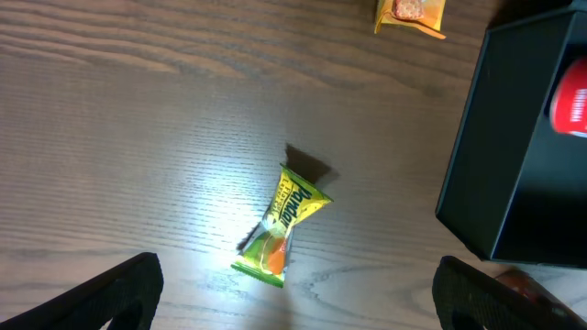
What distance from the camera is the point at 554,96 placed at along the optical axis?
25.4cm

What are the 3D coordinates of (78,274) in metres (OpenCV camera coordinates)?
(-0.231, 0.116, 0.313)

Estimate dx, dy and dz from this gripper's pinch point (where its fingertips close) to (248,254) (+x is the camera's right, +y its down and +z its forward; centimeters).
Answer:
(-4.5, 5.2, 19.4)

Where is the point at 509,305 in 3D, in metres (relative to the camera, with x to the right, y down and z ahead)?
(0.046, 0.030, 0.063)

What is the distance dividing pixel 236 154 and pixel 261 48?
98mm

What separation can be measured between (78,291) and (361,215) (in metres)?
0.266

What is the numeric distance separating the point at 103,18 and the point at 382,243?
333 mm

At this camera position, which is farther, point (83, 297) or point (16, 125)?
point (16, 125)

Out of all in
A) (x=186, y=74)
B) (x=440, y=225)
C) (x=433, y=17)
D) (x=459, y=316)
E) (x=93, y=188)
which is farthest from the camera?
(x=440, y=225)

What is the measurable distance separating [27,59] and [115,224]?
0.539 feet

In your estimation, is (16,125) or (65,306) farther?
(16,125)

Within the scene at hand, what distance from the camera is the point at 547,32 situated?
0.207m

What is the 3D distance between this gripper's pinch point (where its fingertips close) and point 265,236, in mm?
195

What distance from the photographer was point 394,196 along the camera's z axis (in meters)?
0.300

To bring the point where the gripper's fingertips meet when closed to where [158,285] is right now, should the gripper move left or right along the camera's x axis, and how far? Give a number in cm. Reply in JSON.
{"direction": "left", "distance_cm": 4.3}

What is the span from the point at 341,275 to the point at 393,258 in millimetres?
58

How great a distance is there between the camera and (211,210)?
11.70 inches

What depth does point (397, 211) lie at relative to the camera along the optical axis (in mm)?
304

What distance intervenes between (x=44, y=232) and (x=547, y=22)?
47.2 cm

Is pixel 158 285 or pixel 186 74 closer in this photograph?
pixel 158 285

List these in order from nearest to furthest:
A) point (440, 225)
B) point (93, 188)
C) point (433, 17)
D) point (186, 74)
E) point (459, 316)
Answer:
1. point (459, 316)
2. point (433, 17)
3. point (186, 74)
4. point (93, 188)
5. point (440, 225)

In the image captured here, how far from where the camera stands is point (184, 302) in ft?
1.072

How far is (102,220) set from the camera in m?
0.296

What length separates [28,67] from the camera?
0.255 m

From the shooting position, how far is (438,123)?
280 mm

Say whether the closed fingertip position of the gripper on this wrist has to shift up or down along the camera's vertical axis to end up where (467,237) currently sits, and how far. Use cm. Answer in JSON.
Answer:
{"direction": "down", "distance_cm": 2.9}

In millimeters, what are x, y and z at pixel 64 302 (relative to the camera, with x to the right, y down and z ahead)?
(-49, 29, 62)
